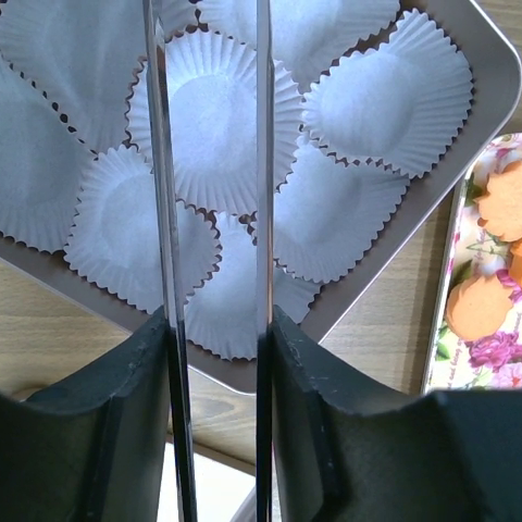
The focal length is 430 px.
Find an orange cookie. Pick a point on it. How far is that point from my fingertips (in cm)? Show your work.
Where the fingertips would meet: at (219, 314), depth ≈ 14.9 cm
Orange cookie: at (477, 307), depth ≈ 24.6 cm
Ahead = object depth - fingertip depth = 24.6 - 14.9 = 9.7 cm
Right of the fingertips ≈ 15.0 cm
Down from the fingertips ≈ 0.7 cm
Distance = √(ahead² + right² + down²) = √(9.7² + 15.0² + 0.7²) = 17.9 cm
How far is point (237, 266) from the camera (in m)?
0.226
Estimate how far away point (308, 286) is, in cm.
22.0
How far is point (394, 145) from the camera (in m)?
0.216
